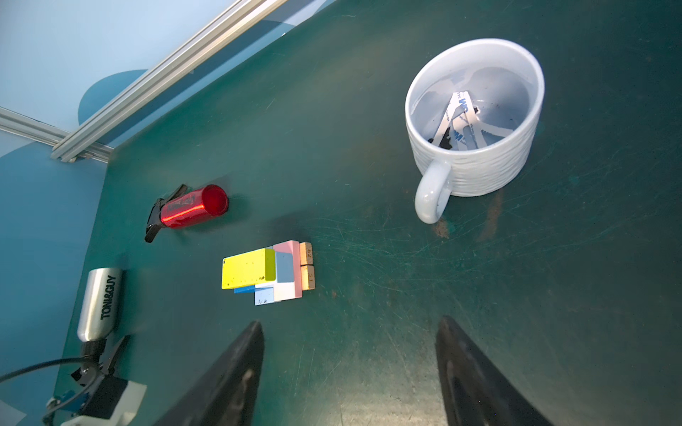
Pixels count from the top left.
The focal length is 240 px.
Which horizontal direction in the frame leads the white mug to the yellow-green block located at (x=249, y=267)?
left
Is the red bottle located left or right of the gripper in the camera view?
left
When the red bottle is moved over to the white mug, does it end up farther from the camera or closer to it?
closer
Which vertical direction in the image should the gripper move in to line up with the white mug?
up
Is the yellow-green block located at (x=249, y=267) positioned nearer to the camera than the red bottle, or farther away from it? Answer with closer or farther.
closer
